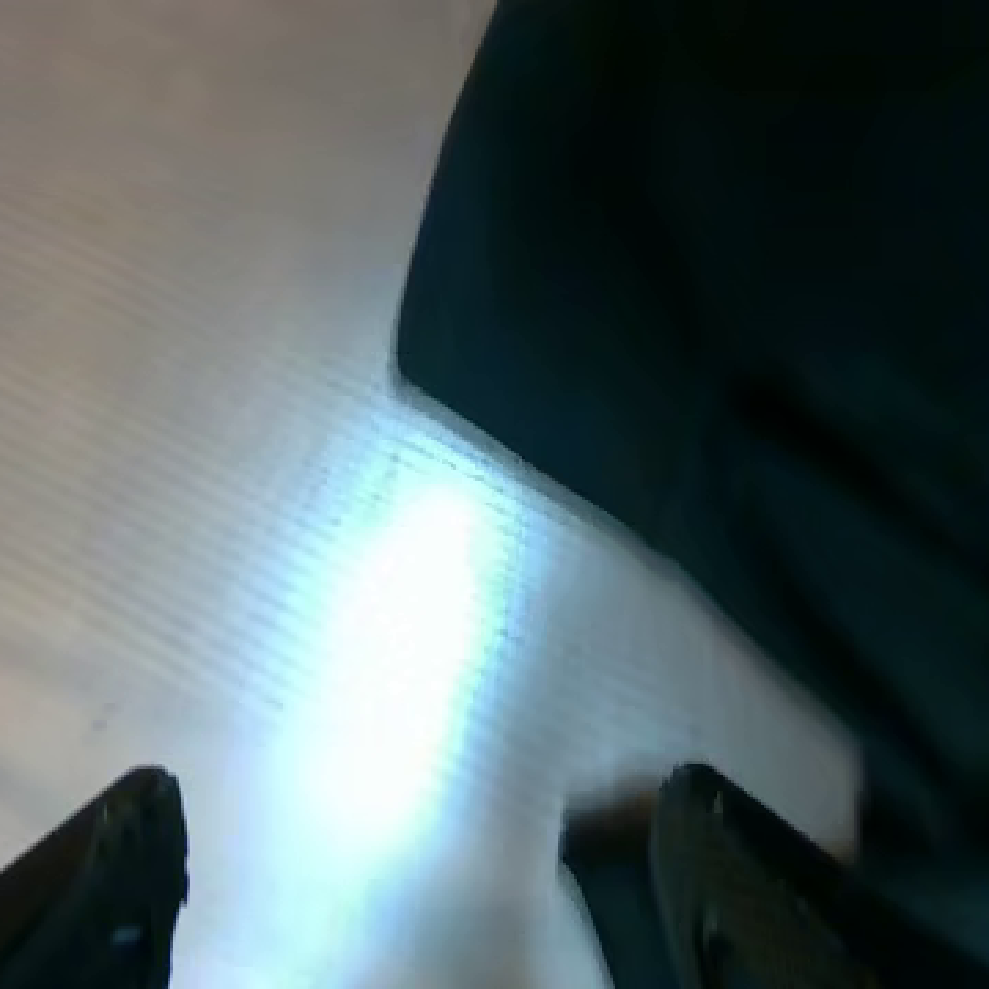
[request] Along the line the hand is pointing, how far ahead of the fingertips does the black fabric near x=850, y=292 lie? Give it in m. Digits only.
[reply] 0.100
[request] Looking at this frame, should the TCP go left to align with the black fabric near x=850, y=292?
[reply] No
